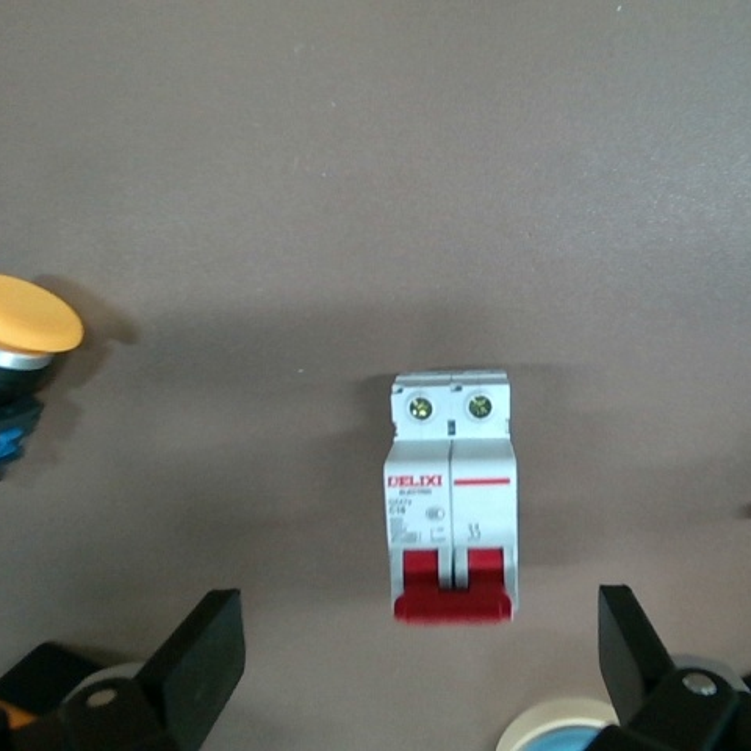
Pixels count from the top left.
### Measure how far the breaker at x=451, y=460 is from the gripper's fingertips. In millimeters, please.
About 38 mm.

